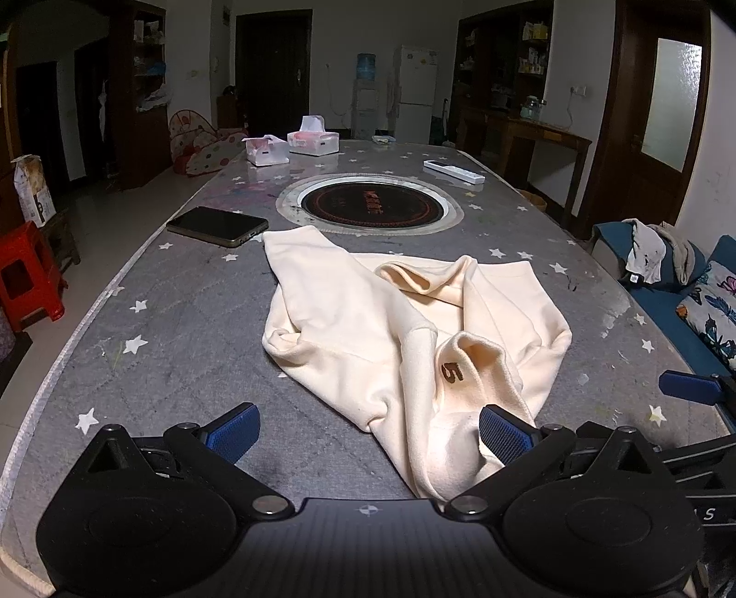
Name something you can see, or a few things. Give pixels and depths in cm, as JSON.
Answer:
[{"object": "desk", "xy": [184, 322], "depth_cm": 29.0}, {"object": "crumpled cream garment", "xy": [391, 322], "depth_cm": 27.1}]

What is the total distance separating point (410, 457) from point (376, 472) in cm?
3.1

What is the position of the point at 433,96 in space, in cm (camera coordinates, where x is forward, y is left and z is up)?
(380.2, -84.5, 303.2)

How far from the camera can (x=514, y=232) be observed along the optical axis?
1.637 ft

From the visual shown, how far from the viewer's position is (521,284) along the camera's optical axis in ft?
1.169

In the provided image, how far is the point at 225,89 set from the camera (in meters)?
3.366

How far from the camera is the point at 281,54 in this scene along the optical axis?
3.461 metres

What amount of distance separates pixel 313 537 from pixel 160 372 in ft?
0.821

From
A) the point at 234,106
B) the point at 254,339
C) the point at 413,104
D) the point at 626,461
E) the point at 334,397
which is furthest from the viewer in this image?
the point at 413,104

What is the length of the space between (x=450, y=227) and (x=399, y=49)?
4547mm

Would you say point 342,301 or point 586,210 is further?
point 586,210

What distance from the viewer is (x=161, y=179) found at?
2.948 m

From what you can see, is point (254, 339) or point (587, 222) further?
point (587, 222)

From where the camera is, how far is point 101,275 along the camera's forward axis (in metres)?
1.539

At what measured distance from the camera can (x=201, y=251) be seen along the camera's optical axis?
1.300ft

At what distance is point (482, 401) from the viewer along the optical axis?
0.632ft

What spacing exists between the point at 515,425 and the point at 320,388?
0.496ft

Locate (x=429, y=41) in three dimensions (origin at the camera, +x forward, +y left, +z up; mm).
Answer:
(3531, -833, 3948)
